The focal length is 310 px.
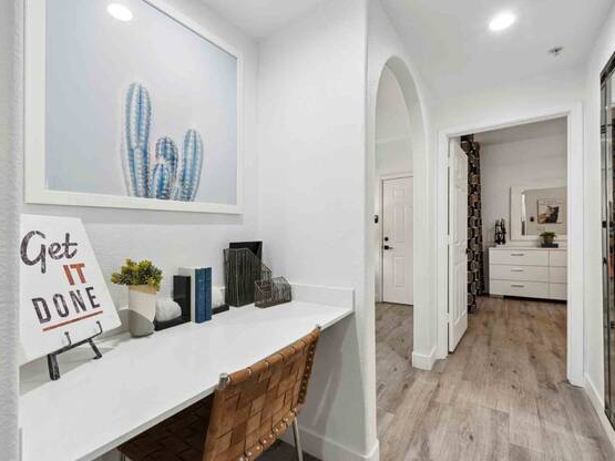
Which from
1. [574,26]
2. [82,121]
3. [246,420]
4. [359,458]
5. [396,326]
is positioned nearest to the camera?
[246,420]

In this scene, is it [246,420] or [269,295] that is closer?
[246,420]

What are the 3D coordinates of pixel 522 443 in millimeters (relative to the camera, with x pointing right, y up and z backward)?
(1148, -1137, -1641)

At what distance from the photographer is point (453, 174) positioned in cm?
277

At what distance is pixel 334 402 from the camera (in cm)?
156

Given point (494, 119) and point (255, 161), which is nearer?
point (255, 161)

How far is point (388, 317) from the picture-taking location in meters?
3.95

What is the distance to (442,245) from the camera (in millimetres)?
2691

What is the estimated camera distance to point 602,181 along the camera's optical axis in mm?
1821

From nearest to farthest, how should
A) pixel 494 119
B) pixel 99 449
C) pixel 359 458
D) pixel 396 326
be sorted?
pixel 99 449 → pixel 359 458 → pixel 494 119 → pixel 396 326

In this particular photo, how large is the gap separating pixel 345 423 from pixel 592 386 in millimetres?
1755

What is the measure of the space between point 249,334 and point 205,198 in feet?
2.41

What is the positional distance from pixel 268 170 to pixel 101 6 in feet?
3.28

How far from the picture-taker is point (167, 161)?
1.42 meters

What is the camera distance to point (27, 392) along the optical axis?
806 mm

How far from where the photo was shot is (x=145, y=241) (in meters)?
1.35

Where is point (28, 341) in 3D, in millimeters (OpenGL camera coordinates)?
(-727, -290, -828)

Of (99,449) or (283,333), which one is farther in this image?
(283,333)

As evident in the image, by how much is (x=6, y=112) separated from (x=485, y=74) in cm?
293

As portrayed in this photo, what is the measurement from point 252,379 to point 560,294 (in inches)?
212

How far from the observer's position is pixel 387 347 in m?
2.97

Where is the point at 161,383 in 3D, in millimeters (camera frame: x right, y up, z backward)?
(-385, -405, -831)

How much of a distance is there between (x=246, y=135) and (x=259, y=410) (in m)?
1.44
